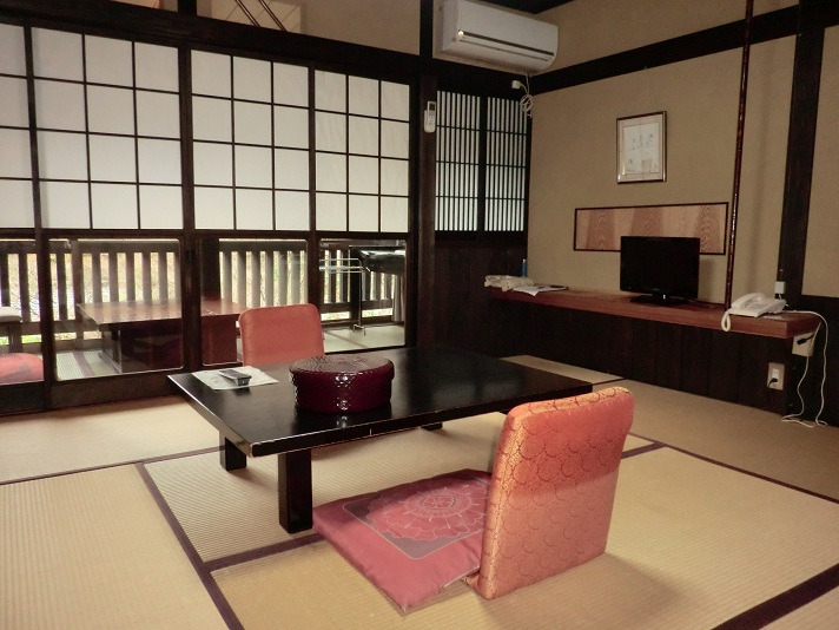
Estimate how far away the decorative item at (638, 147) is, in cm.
357.8
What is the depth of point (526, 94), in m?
4.157
